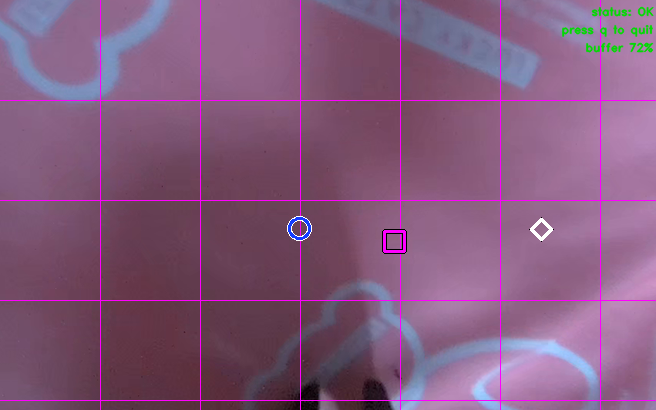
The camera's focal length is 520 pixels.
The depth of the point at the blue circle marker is 9.1 cm.
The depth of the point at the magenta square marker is 9.4 cm.
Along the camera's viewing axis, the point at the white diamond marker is 9.8 cm out.
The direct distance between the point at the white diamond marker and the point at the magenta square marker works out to 2.8 cm.
